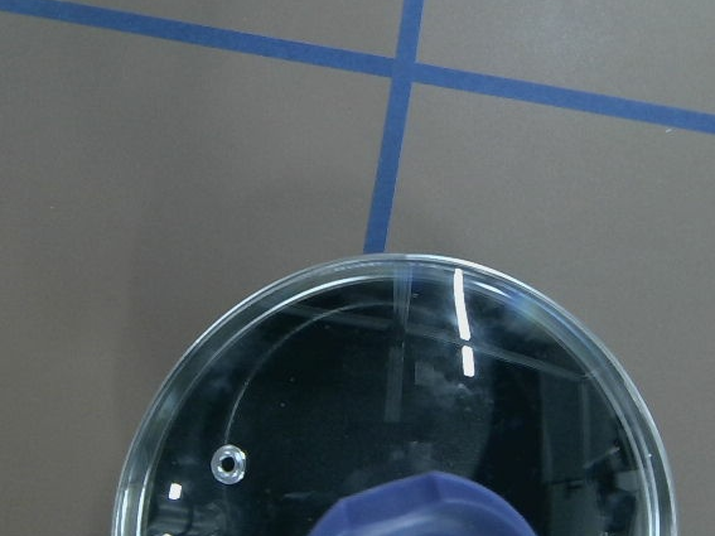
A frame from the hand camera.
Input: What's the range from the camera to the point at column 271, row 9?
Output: 28.9 centimetres
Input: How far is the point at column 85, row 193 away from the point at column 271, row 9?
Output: 12.8 centimetres
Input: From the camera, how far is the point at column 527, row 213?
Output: 28.5 centimetres
